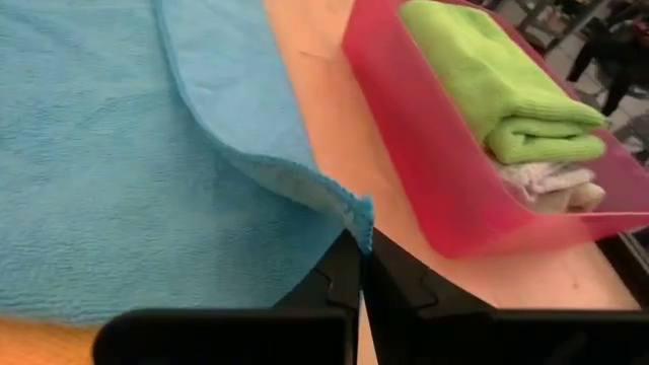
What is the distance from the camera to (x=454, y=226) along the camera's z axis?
18.7 centimetres

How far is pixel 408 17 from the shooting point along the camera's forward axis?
10.24 inches

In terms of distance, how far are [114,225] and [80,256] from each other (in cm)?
1.8

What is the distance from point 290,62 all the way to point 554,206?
0.719 feet

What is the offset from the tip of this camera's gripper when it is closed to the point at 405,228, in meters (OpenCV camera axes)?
(0.040, 0.009, 0.099)

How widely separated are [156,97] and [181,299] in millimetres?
119

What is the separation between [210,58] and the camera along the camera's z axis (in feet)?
0.749

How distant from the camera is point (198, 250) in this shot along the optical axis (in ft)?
0.486

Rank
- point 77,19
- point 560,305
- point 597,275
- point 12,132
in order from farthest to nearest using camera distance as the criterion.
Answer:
point 597,275 → point 560,305 → point 77,19 → point 12,132

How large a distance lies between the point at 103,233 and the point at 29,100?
0.083 meters

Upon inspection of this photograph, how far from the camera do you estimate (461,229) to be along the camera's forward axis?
184 millimetres

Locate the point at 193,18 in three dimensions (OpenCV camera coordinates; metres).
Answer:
(-0.101, -0.126, 0.248)

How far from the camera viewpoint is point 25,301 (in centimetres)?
10.6

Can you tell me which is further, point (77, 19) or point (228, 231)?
point (77, 19)

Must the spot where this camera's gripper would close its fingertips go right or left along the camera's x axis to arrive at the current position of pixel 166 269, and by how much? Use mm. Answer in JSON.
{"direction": "left", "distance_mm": 78}

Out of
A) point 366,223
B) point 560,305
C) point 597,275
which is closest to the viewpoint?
point 366,223

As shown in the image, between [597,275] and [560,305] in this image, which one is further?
[597,275]

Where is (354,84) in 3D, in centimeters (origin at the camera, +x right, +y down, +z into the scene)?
(2.5, -8.7, 28.5)

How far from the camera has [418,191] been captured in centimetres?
21.5

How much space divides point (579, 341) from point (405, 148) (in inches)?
7.81

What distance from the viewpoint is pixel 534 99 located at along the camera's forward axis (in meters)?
0.198

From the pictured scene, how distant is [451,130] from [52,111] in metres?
0.207

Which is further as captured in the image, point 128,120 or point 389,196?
point 389,196

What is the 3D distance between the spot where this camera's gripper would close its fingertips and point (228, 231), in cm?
7.6

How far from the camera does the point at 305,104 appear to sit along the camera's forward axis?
24.1 centimetres

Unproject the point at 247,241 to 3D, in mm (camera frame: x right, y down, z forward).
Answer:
(-38, 28, 159)

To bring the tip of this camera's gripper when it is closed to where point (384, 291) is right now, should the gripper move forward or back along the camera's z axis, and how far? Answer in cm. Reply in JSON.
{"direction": "back", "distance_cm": 3.4}
